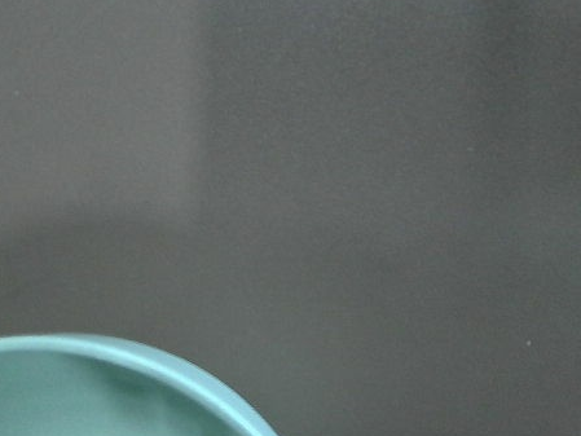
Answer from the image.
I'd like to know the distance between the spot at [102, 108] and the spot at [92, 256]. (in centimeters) 4.6 cm
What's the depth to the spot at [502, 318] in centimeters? 17.5 cm
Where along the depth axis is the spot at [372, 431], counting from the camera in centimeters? 17.9 cm
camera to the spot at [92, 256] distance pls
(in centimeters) 18.2 cm
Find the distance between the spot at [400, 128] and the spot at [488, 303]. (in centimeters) 5.6 cm
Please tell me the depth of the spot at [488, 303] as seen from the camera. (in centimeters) 17.5 cm
